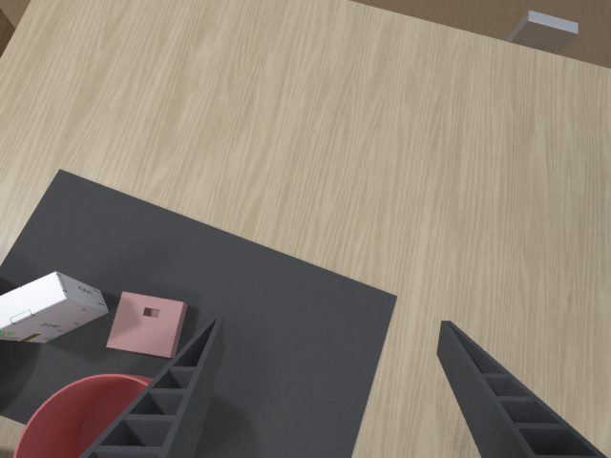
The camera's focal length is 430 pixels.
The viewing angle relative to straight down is 18°.
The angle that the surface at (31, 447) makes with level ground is 87°.
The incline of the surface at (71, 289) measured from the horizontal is 90°.
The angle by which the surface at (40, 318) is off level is 90°.
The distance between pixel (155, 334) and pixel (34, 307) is 11.5 cm.
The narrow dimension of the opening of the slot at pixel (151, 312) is 0.8 cm.
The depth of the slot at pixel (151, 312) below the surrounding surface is 1.0 cm.
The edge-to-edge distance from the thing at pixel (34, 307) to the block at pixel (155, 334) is 1.5 cm.
